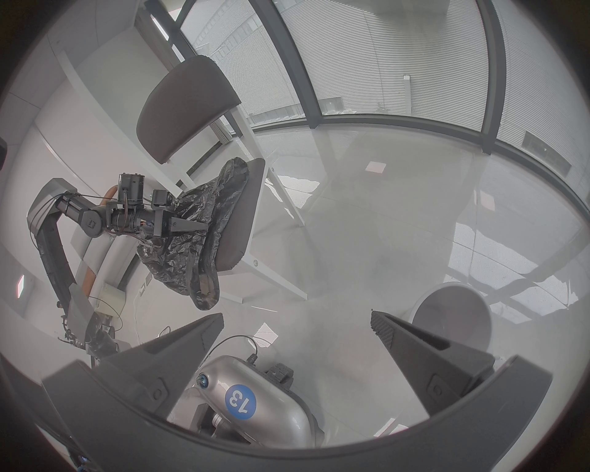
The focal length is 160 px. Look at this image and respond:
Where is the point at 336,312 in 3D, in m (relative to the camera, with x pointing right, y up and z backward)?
(0.159, -0.283, -0.546)

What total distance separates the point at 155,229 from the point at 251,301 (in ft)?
1.87

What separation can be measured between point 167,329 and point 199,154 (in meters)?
2.54

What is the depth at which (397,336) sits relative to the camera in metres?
0.06

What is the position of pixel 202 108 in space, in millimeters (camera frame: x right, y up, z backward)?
(-248, 346, -320)

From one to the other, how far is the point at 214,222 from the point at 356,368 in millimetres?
618

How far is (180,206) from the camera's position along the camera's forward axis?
1.191 feet

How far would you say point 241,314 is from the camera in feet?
2.26

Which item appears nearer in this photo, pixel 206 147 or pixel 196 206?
pixel 196 206

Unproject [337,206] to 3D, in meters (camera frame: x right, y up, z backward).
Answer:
(0.223, 0.149, -0.780)

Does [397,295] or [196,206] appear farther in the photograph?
[397,295]

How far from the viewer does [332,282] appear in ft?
2.00

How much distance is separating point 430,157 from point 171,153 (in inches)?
49.40

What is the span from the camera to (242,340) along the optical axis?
2.033ft

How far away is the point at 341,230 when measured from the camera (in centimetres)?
70.8

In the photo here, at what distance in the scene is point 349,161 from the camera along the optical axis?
0.92 m

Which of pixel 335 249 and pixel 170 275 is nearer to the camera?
pixel 170 275

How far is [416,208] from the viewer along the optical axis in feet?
1.96

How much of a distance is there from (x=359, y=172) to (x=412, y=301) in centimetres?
71.6

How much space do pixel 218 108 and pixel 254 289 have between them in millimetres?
719

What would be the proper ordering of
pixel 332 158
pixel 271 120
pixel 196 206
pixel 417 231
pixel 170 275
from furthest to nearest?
pixel 271 120 → pixel 332 158 → pixel 417 231 → pixel 196 206 → pixel 170 275

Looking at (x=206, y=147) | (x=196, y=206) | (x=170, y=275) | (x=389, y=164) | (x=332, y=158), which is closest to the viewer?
(x=170, y=275)

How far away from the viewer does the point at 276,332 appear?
591 millimetres
